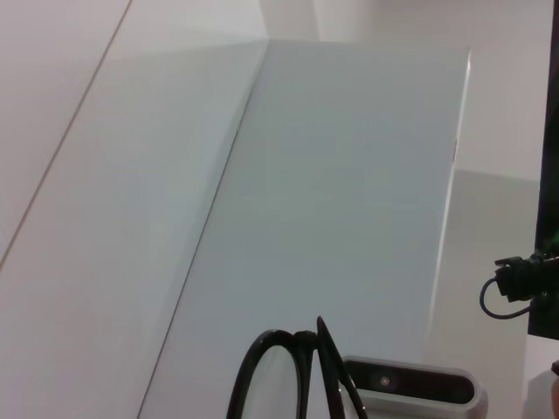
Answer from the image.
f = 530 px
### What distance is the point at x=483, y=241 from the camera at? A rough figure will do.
2.0 m

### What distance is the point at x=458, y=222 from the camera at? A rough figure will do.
2.1 m

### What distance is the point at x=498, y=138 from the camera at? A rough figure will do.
2.2 m

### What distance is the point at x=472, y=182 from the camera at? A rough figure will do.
2.1 m

